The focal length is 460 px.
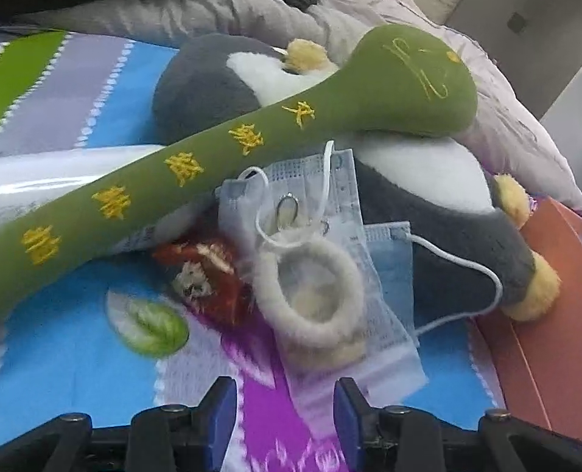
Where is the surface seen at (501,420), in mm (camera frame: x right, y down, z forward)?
(50, 42, 93)

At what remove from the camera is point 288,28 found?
1.496ft

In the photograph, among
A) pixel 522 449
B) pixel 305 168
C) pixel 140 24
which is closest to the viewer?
pixel 522 449

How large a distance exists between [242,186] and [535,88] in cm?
201.8

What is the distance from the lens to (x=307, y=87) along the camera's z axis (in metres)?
0.271

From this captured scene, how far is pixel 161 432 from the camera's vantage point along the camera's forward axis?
86 millimetres

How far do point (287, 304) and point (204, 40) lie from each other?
0.667 feet

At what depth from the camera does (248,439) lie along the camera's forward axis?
199 millimetres

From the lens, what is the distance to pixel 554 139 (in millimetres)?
1819

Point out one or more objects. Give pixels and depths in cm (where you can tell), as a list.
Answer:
- small reddish-brown furry toy (204, 272): 23.5 cm
- long green plush club (141, 191): 19.3 cm
- bedspread (56, 82): 32.1 cm
- fluffy cream ring (312, 290)

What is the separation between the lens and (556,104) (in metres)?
1.677

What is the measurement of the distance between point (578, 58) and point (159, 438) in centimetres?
210.7

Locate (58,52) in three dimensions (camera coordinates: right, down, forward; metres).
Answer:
(-0.206, -0.170, 0.348)

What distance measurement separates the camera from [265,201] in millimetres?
232

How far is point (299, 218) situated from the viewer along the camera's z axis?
0.777 ft

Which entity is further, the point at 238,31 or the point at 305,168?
the point at 238,31

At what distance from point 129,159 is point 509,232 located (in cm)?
24.3

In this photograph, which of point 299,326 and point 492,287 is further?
point 492,287
